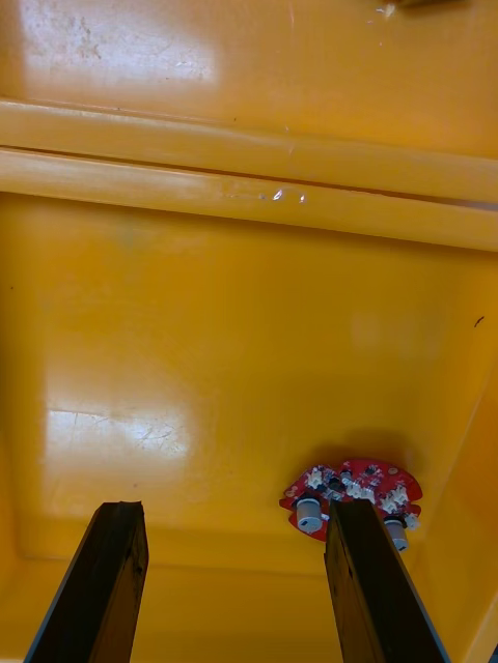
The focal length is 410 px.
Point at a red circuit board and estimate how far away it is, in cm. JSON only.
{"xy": [358, 484], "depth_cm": 26.2}
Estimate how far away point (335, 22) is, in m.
0.184
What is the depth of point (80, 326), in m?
0.235
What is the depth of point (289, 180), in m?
0.148
